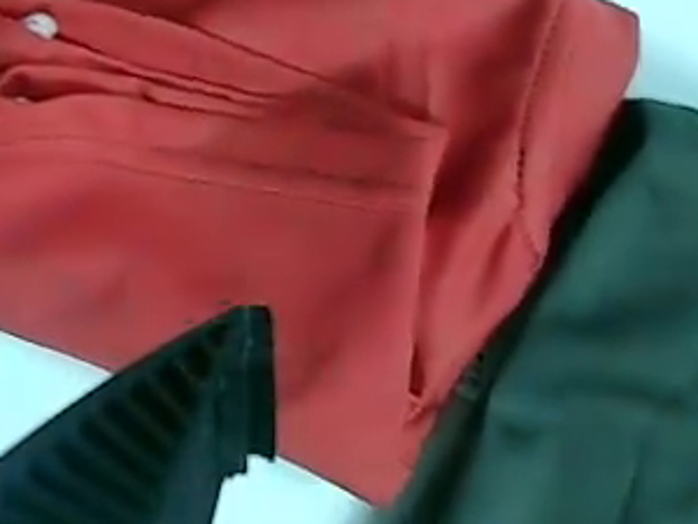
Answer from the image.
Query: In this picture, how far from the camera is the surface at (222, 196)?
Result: Its depth is about 23 cm.
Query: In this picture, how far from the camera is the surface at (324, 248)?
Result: Its depth is about 23 cm.
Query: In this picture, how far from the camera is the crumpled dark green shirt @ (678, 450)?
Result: Its depth is about 26 cm.
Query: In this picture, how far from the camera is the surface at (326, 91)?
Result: Its depth is about 23 cm.
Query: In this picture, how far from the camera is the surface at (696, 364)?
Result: Its depth is about 25 cm.
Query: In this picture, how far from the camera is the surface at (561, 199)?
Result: Its depth is about 24 cm.
